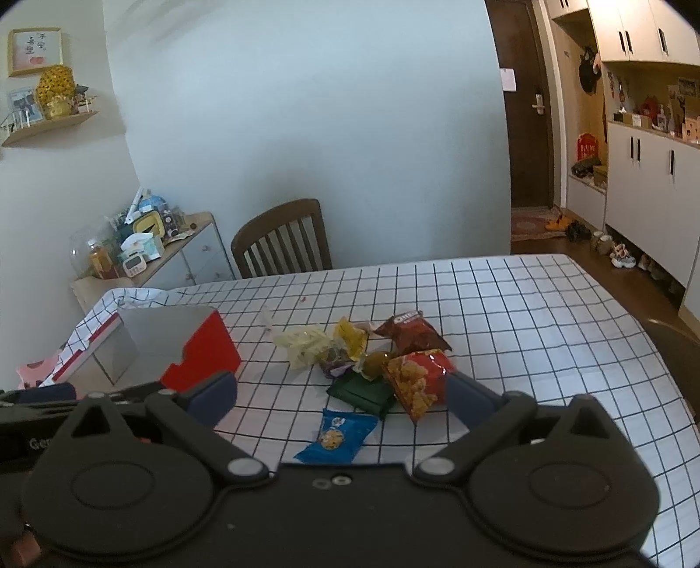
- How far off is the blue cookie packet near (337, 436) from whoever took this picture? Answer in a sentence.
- From where the picture was taken, the blue cookie packet near (337, 436) is about 32.3 centimeters away.
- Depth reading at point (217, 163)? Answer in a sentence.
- In this image, the depth of point (217, 163) is roughly 121.4 centimeters.
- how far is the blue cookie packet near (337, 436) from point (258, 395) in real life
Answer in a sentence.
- The Euclidean distance from point (258, 395) to the blue cookie packet near (337, 436) measures 16.7 centimeters.
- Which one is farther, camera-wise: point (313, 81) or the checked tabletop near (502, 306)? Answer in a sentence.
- Of point (313, 81) and the checked tabletop near (502, 306), the one farther from the camera is point (313, 81).
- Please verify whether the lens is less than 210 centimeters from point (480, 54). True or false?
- True.
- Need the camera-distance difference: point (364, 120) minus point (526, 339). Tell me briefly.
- The extra depth of point (364, 120) over point (526, 339) is 66.4 centimeters.
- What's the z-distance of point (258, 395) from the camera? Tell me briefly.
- From the lens, point (258, 395) is about 44.3 centimeters away.
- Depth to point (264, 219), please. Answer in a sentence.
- Seen from the camera, point (264, 219) lies at a depth of 114.1 centimeters.
